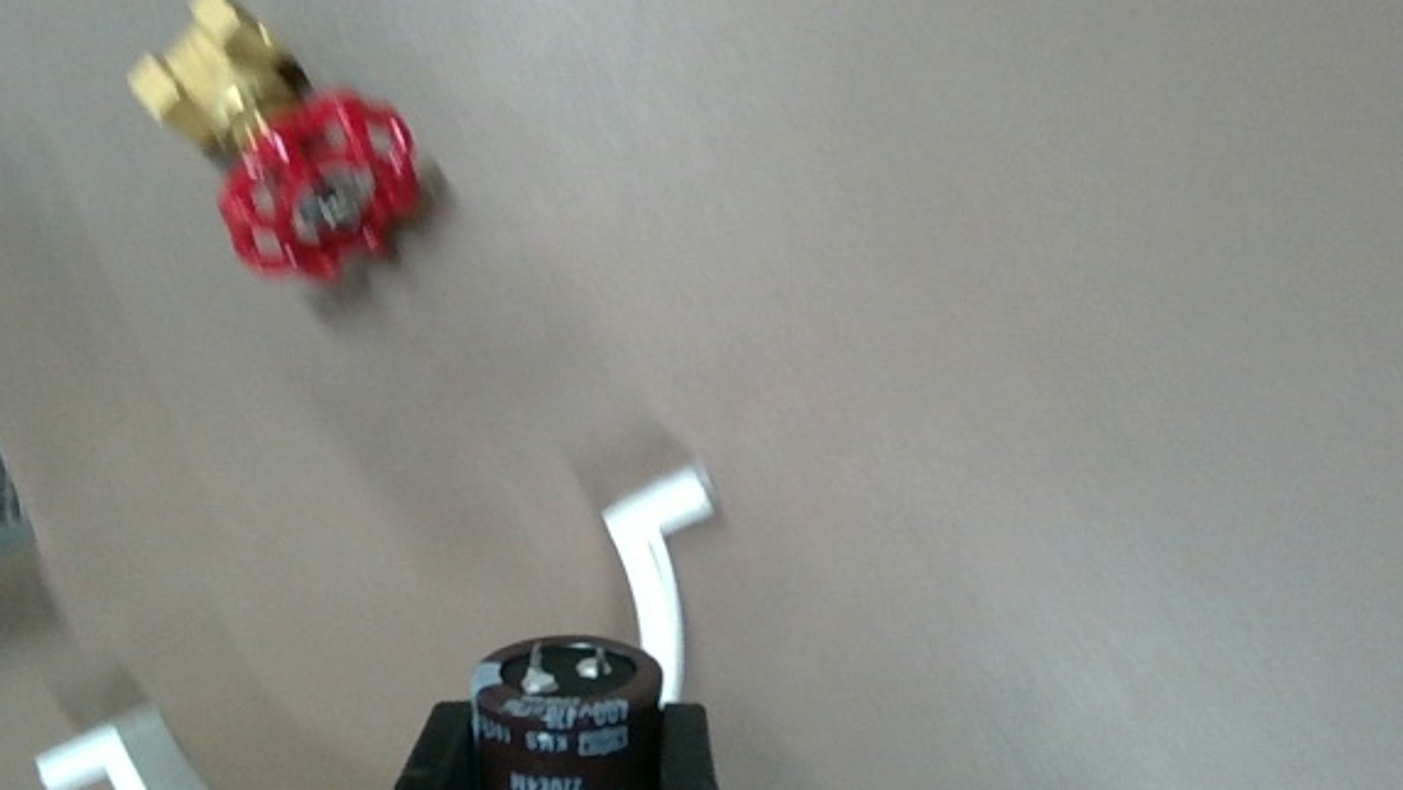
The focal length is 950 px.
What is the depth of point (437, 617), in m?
0.267
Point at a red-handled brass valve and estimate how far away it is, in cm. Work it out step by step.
Pixel: (320, 165)
Opposite edges: (140, 63), (388, 235)
Span in pixels = √((388 − 140)² + (235 − 63)²) = 302 px
Actual span ≈ 7.3 cm
Depth = focal length × actual span ÷ span in pixels = 950 × 7.3 ÷ 302 = 23.0 cm
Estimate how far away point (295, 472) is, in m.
0.267
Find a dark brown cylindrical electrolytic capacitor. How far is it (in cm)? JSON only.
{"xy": [572, 702], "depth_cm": 13.8}
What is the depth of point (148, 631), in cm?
27.6
